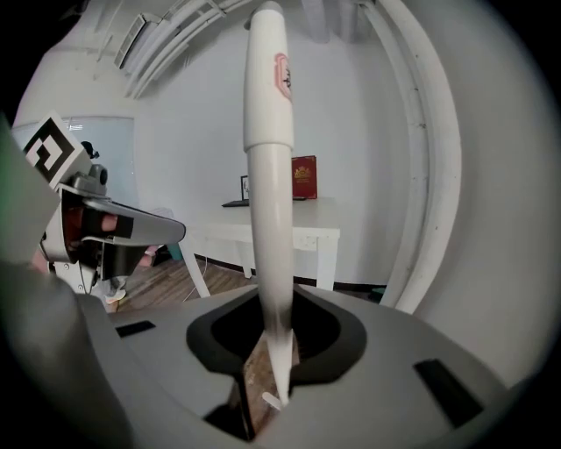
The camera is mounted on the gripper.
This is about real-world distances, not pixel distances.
point (322, 234) ↔ point (357, 108) distance ... 86cm
point (213, 119) ↔ point (375, 132) distance ... 128cm
point (328, 246) ↔ point (220, 251) distance ... 132cm
farther of point (220, 251) and point (375, 132) ... point (220, 251)
measured depth of point (357, 108) ... 60cm
greater camera distance (point (328, 246), point (213, 119)) ... point (213, 119)
measured depth of point (226, 124) ... 92cm
sensor-to-point (322, 234) distance ... 31cm
